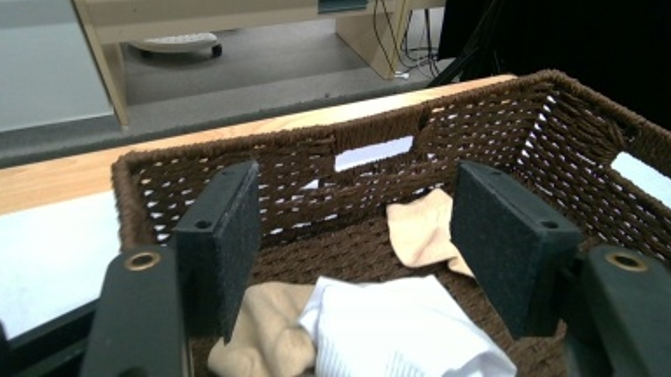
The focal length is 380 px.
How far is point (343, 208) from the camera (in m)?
0.342
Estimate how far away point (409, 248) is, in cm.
32.8
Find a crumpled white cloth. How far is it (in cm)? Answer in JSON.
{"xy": [401, 329], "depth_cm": 22.2}
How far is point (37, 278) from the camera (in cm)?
30.2
